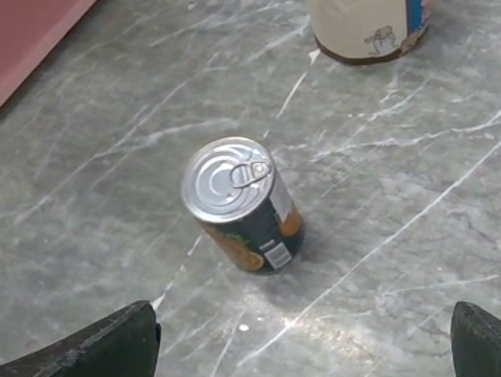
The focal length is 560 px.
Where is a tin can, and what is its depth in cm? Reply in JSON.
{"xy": [234, 189], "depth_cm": 40.5}
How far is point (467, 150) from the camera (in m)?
0.501
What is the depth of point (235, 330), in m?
0.475
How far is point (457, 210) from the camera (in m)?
0.480
